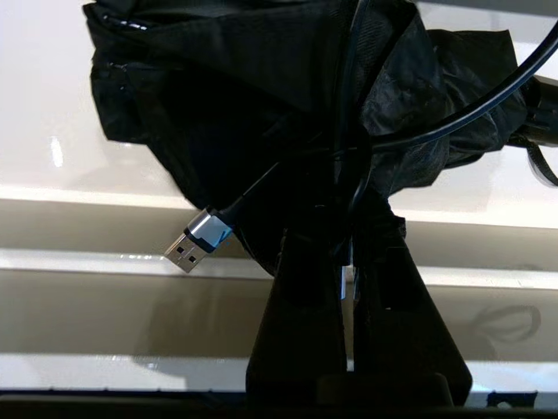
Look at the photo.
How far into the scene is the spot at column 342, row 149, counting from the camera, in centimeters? 13.2 cm.
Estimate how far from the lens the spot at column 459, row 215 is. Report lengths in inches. 10.3 in.
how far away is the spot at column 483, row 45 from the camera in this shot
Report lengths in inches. 7.2 in.
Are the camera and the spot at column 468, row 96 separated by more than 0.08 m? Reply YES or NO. YES.
